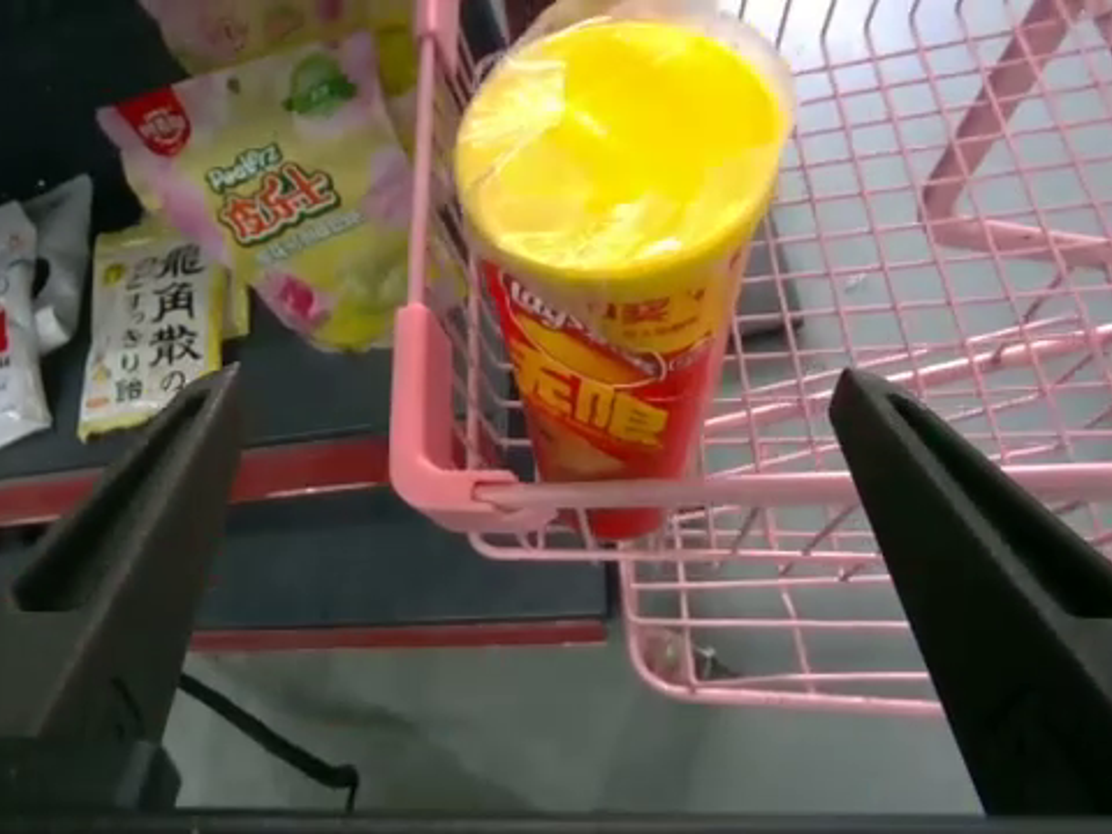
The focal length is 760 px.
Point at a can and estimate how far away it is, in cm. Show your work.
Pixel: (624, 130)
Edges: (480, 250), (747, 250)
Apparent span = 747 - 480 = 267 px
Physical span ~ 5.5 cm
Depth = focal length * physical span / apparent span = 760 * 5.5 / 267 = 15.7 cm
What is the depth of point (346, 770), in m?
0.938
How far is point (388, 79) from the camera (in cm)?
46.4
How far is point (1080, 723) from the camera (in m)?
0.068
